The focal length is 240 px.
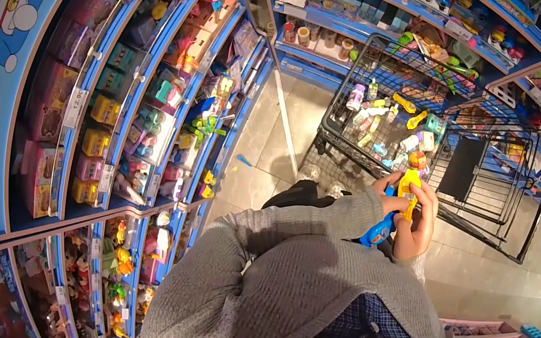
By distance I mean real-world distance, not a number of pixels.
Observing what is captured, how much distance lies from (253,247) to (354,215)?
0.168 m

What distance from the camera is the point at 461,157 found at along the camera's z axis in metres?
0.759

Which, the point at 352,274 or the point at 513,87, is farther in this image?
the point at 513,87

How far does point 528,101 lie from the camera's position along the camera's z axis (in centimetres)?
58.8

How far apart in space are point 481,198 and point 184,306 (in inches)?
35.93

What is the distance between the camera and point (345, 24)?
75.5 centimetres

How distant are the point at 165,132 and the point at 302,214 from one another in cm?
69.3

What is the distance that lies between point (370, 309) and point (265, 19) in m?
1.705

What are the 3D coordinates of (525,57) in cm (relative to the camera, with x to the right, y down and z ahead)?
(76.4, -33.4, 35.6)

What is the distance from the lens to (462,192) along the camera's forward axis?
695 millimetres

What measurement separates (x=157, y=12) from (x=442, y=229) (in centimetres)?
193.0

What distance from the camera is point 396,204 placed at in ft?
1.053

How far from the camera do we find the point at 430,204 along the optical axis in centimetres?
30.6

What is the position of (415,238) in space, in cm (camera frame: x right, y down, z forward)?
(21.3, 11.2, 30.7)

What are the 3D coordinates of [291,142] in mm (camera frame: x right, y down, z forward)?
(123, -161, 1441)

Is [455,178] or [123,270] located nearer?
[455,178]

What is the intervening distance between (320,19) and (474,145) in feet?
2.633

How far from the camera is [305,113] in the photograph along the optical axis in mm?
1411

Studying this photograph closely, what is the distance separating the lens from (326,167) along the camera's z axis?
4.625 ft

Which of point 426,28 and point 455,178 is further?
point 455,178

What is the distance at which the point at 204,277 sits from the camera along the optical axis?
0.231 meters
